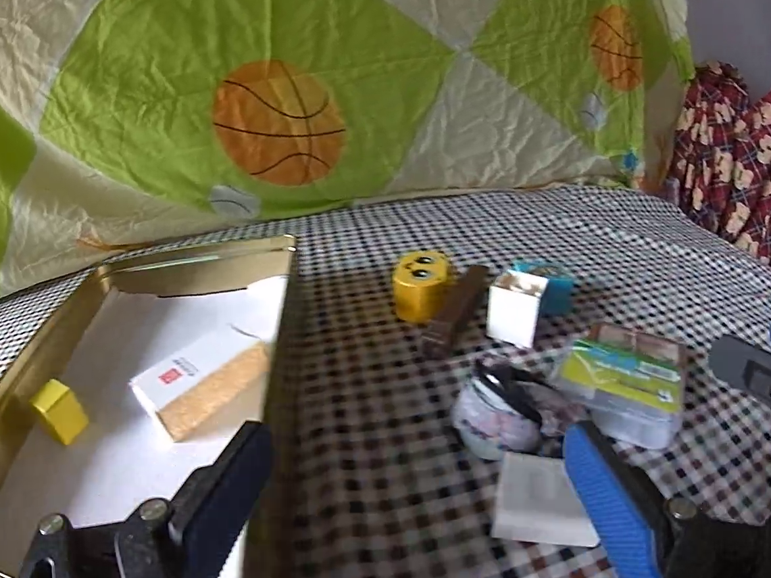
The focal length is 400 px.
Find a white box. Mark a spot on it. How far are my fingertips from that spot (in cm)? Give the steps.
Where the fingertips would meet: at (415, 420), depth ≈ 13.1 cm
White box: at (514, 301), depth ≈ 24.6 cm
Forward = object depth − fingertip depth = 24.6 − 13.1 = 11.5 cm
Right of the fingertips ≈ 6.1 cm
Down from the fingertips ≈ -4.4 cm
Distance = √(forward² + right² + down²) = √(11.5² + 6.1² + (-4.4)²) = 13.7 cm
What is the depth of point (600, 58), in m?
0.501
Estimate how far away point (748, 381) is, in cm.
11.4
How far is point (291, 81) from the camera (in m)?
0.381
